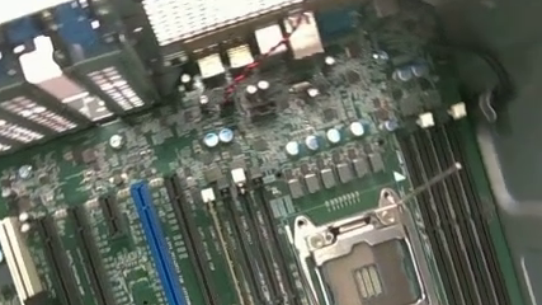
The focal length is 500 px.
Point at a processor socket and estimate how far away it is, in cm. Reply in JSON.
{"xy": [364, 267], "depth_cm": 31.1}
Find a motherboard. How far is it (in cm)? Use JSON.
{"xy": [292, 216], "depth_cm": 31.1}
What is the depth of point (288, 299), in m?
0.309
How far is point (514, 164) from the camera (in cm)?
29.1
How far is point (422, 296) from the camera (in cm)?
30.9
